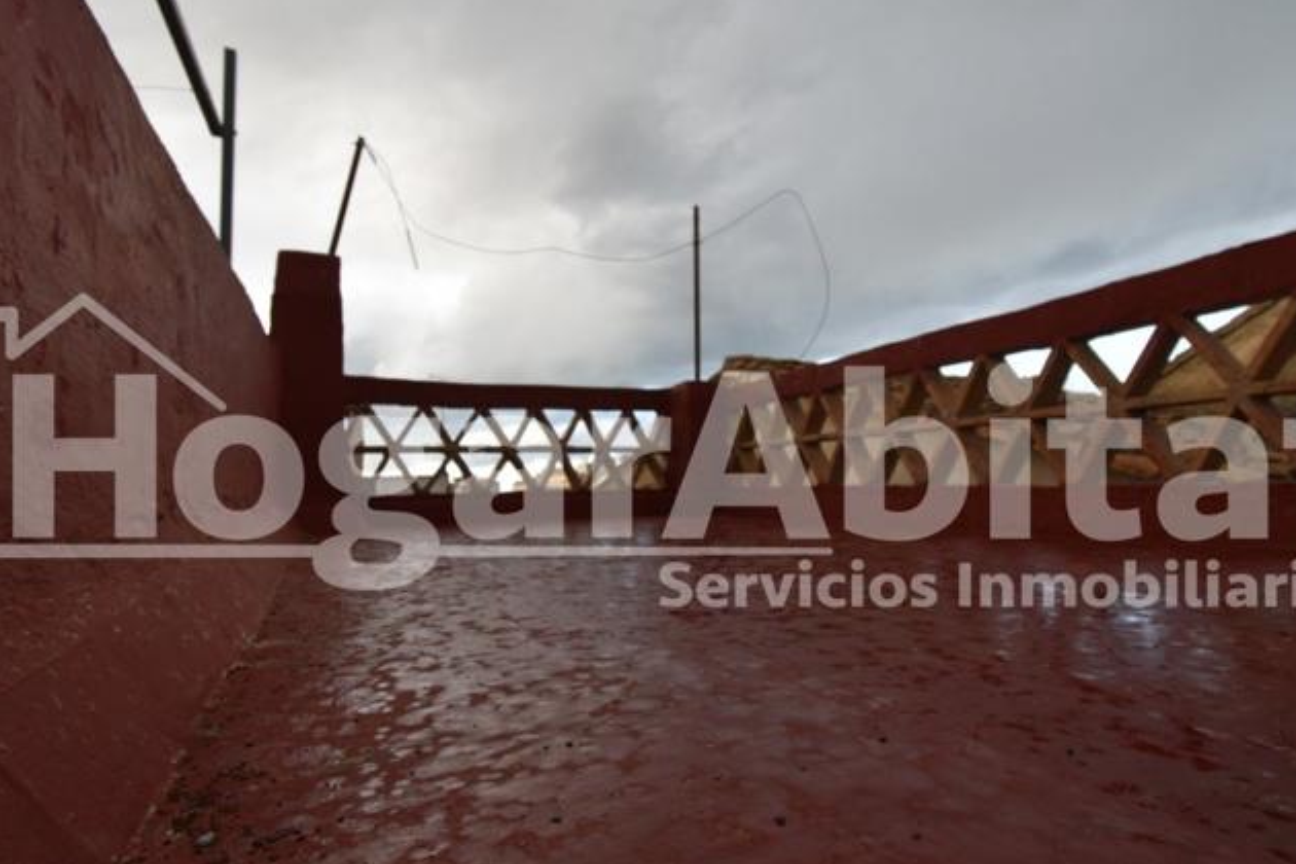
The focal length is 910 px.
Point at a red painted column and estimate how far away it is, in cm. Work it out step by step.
Location: (309, 365)
Edge pixels: (305, 252), (317, 529)
Apparent size = √((317 − 305)² + (529 − 252)²) = 277 px
Actual size ≈ 147.9 cm
Distance from the camera = focal length × actual size / apparent size = 910 × 147.9 / 277 = 485.9 cm
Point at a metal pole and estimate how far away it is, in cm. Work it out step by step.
Location: (227, 147)
Edge pixels: (229, 48), (229, 258)
Apparent size = 258 − 48 = 210 px
Actual size ≈ 101.4 cm
Distance from the camera = focal length × actual size / apparent size = 910 × 101.4 / 210 = 439.4 cm
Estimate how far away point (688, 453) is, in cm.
589.7
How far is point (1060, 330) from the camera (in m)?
3.38
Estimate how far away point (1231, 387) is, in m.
2.82
